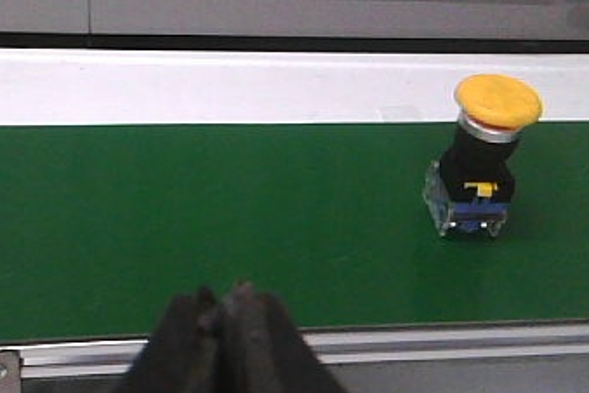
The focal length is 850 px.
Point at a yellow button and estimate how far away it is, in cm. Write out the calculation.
Pixel: (499, 101)
Edges: (459, 102), (541, 102)
Span in pixels = 541 - 459 = 82 px
Physical span ≈ 3.7 cm
Distance from the camera = focal length * physical span / span in pixels = 850 * 3.7 / 82 = 38.4 cm
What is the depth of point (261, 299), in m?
0.113
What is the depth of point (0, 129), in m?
0.457
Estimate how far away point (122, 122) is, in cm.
58.8
